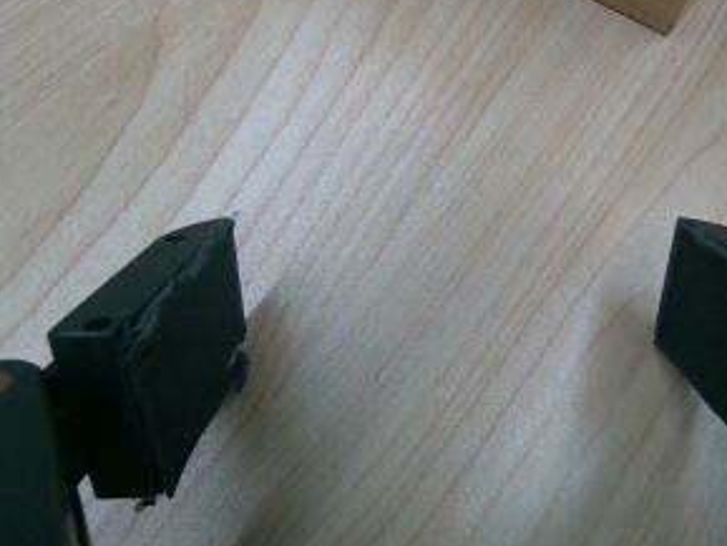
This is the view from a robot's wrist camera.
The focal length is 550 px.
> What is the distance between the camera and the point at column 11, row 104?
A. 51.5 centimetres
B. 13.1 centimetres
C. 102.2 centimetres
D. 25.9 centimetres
B.
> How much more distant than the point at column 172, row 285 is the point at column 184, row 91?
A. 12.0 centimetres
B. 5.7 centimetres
B.
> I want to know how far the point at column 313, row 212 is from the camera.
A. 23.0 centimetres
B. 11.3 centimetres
B.
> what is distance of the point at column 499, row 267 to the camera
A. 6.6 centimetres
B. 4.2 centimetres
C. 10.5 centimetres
C.
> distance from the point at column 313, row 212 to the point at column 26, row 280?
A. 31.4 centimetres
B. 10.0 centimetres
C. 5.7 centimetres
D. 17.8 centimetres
C.
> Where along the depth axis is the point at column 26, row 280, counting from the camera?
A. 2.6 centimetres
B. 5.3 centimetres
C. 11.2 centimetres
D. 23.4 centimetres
C.
